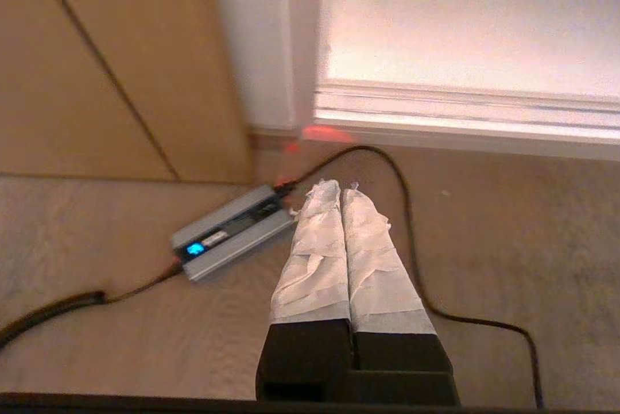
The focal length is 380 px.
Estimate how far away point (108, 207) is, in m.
0.792
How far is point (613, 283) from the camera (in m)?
0.721
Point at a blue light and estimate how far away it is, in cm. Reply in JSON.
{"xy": [194, 249], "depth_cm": 69.3}
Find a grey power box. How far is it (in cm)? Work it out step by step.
Pixel: (225, 233)
Edge pixels: (180, 259), (281, 203)
Size in the image = √((281 - 180)² + (259 - 203)²) = 115 px
Real size ≈ 21.4 cm
Distance from the camera = focal length × real size / size in the image = 380 × 21.4 / 115 = 70.7 cm
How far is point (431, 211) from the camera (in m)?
0.779
